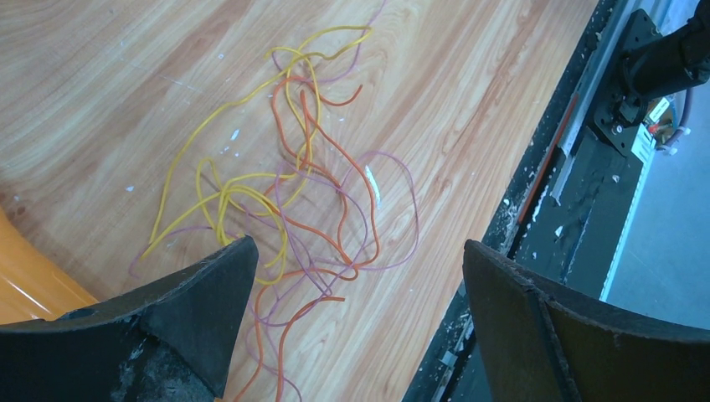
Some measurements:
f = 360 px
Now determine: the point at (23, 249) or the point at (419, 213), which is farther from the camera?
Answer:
The point at (419, 213).
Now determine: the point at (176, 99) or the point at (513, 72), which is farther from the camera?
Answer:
The point at (513, 72).
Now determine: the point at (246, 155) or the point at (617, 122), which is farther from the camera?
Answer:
The point at (617, 122).
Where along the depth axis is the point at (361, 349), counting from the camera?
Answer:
26.2 cm.
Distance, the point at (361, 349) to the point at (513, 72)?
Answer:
29.7 cm.
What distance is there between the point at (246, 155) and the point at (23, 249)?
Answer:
12.3 cm.
